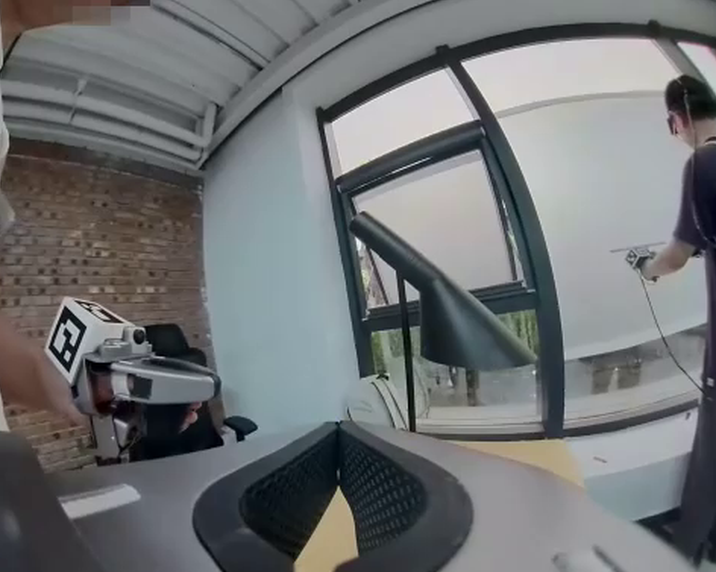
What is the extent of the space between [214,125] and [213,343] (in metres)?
1.778

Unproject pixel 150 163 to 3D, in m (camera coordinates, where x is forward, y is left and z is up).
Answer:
(1.296, 1.585, 1.022)

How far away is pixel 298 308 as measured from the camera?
1.127 metres

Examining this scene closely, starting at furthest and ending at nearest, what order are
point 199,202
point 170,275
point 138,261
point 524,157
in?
1. point 199,202
2. point 170,275
3. point 138,261
4. point 524,157

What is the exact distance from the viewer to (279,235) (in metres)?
1.211

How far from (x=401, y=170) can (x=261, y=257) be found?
3.059 ft

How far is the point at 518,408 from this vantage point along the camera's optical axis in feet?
3.198

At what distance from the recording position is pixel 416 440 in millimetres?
84

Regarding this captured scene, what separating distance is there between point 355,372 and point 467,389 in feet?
2.042

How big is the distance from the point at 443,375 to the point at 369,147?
4.720ft

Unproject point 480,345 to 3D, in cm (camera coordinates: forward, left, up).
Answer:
(24.6, -14.3, -6.6)

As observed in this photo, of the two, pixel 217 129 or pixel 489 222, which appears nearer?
pixel 489 222

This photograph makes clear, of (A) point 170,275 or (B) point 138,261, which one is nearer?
(B) point 138,261

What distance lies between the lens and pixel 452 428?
1022mm

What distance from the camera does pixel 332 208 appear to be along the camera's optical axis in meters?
1.333

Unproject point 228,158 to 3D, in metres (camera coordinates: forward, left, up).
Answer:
(1.539, 0.991, 1.029)

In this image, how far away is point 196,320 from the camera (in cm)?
147.3

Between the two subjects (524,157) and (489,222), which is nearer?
(524,157)

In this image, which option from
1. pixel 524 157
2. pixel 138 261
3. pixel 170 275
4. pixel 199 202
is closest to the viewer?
pixel 524 157

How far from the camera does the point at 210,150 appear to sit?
61.17 inches

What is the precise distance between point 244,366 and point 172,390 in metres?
1.405

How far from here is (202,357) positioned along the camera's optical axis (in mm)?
1036

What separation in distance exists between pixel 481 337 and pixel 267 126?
1735mm
